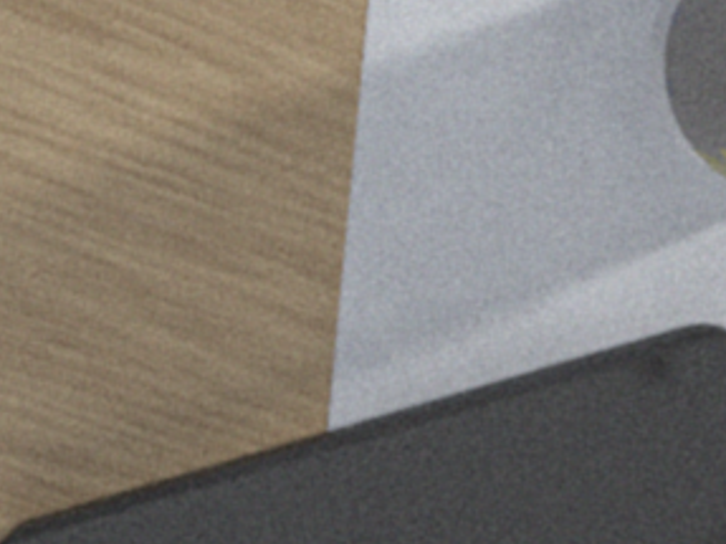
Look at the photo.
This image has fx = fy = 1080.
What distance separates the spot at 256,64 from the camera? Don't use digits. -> twenty-one centimetres
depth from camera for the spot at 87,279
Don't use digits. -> twenty-two centimetres
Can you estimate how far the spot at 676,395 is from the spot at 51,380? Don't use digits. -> twelve centimetres
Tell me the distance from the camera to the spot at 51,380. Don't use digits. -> twenty-two centimetres
